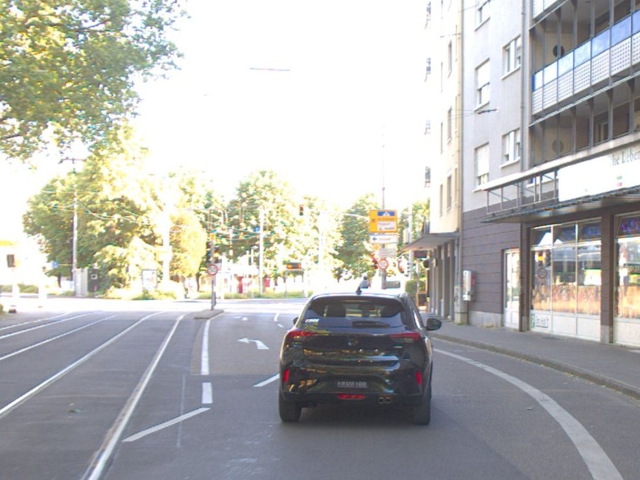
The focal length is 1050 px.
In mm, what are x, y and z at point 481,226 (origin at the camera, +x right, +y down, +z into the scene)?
(5699, -442, 36755)

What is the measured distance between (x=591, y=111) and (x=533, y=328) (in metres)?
6.37

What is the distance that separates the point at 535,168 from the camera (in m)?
31.0

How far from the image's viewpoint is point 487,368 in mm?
20221

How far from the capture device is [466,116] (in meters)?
38.9

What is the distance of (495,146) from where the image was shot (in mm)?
35075

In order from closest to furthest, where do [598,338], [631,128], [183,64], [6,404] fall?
[6,404] < [631,128] < [598,338] < [183,64]

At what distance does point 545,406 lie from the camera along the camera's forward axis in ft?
44.5

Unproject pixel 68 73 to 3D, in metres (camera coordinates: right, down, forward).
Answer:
(-9.75, -6.16, 41.91)

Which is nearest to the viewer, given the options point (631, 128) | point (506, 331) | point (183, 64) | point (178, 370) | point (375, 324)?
point (375, 324)

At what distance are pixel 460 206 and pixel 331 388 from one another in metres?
29.4

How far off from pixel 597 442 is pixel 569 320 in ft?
59.4

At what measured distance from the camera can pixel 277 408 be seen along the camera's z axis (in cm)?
1312

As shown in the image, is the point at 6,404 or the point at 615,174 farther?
the point at 615,174

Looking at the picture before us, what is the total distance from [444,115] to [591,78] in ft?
68.6

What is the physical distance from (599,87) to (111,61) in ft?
80.0

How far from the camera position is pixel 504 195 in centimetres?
3391

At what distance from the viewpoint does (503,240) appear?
3402 centimetres

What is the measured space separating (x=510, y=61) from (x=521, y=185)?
637 cm

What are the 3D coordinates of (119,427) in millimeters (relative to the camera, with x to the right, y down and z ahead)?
(-2158, 1935, 11419)

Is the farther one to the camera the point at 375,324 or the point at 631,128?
the point at 631,128

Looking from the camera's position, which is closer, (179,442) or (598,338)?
(179,442)

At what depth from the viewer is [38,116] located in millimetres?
42545
